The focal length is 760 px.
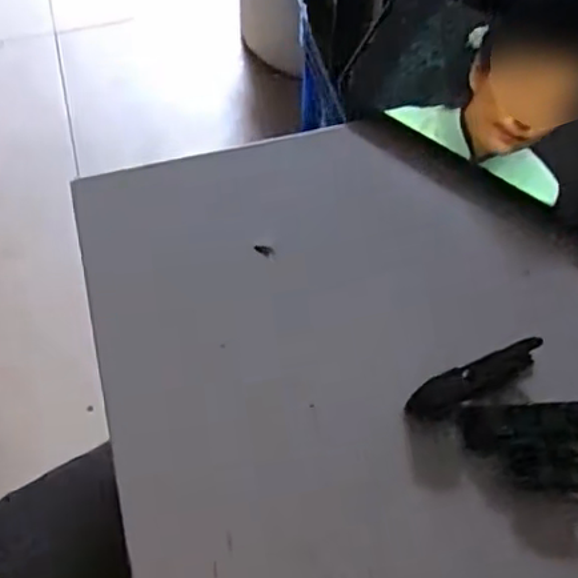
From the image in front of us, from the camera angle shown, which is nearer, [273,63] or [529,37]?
[529,37]

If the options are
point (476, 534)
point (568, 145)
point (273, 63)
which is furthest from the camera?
point (273, 63)

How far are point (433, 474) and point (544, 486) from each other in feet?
0.153

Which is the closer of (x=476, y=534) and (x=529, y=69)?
(x=476, y=534)

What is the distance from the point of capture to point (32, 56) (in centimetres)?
130.2

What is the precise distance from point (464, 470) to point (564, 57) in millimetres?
220

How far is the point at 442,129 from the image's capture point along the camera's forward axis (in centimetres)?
42.1

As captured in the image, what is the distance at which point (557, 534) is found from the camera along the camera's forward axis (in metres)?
0.316

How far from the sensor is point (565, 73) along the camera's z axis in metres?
0.397

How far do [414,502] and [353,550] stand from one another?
3.3 centimetres

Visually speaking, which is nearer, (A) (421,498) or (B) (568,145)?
(A) (421,498)

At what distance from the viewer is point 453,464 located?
331 millimetres

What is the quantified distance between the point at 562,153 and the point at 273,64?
3.122 feet

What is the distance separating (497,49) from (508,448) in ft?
0.691

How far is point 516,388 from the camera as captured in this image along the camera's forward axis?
0.342 m

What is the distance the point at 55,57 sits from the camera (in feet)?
4.308

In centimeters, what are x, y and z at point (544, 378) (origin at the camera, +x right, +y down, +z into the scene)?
(11.5, 4.0, 34.4)

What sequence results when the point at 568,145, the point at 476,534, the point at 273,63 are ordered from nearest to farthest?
the point at 476,534, the point at 568,145, the point at 273,63

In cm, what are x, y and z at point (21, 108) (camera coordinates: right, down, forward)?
(-47.2, -31.9, 133.5)

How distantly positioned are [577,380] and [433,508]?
89 mm

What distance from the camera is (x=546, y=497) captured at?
1.061ft

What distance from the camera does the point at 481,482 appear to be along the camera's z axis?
1.073ft

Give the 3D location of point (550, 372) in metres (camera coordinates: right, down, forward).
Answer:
(0.118, 0.038, 0.345)
